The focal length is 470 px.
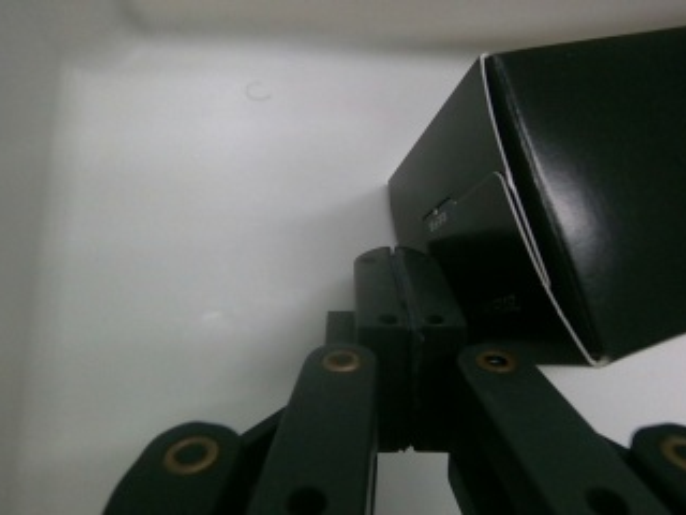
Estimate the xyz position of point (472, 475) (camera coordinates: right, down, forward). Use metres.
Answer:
(0.020, 0.033, 0.071)

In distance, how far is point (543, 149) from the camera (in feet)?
0.204

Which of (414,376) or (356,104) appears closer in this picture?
(414,376)

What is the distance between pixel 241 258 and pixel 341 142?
4.2 centimetres

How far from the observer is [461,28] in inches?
5.14

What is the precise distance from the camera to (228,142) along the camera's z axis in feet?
0.396

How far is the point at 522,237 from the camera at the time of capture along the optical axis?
0.065 metres

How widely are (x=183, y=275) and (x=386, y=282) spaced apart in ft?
0.170

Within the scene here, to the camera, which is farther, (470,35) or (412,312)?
(470,35)

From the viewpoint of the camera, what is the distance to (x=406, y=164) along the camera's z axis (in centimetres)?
9.4

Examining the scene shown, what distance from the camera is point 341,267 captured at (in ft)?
0.392

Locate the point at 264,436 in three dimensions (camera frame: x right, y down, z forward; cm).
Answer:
(-1.1, 2.6, 6.8)

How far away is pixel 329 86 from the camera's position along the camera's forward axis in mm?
129

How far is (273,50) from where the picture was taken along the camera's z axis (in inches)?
5.03

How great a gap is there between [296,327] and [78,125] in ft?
0.237

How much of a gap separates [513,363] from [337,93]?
0.089 meters

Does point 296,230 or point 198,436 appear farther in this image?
point 296,230

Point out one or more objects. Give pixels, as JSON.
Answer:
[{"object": "black box", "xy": [646, 181]}]
